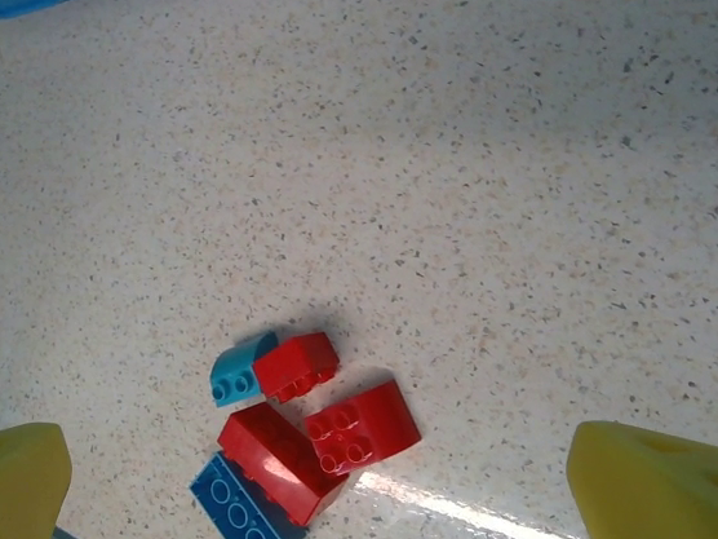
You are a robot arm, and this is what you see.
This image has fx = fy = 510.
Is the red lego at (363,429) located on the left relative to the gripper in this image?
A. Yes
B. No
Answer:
B
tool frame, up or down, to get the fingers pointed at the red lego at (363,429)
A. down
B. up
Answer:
A
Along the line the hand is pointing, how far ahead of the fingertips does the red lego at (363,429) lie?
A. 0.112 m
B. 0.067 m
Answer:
A
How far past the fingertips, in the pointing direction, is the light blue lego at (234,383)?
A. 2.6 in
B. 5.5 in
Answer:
B
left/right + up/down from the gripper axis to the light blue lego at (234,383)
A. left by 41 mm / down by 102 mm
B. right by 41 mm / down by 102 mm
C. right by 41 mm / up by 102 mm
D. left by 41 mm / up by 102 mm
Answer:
A
